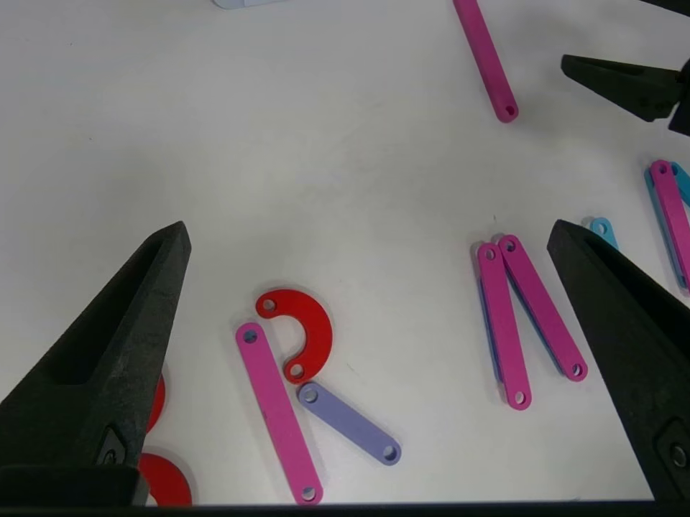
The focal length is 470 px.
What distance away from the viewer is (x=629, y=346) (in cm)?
9.4

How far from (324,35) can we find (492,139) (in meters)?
0.17

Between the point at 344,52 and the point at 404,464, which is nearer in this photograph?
the point at 404,464

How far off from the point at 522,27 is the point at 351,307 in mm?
313

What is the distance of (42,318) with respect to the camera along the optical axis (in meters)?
0.30

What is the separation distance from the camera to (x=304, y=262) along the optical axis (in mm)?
348

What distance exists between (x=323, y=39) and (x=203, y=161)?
0.15 m

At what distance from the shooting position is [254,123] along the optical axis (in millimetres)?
359

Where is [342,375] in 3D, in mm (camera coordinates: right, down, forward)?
(-2, 86, 339)

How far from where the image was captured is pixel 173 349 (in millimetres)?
317

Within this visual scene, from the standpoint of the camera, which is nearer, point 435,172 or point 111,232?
point 111,232

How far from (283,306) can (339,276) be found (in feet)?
0.16

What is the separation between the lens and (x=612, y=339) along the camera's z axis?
0.330ft

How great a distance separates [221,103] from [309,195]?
99mm

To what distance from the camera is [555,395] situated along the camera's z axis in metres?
0.37

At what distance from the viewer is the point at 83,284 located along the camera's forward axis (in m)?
0.31

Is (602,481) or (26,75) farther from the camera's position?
(602,481)

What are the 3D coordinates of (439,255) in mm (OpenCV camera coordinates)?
(75, -2, 373)

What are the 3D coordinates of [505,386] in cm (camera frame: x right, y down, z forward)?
(12.3, 9.8, 35.7)

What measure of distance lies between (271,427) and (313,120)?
23.3 centimetres

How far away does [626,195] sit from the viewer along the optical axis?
42.3cm
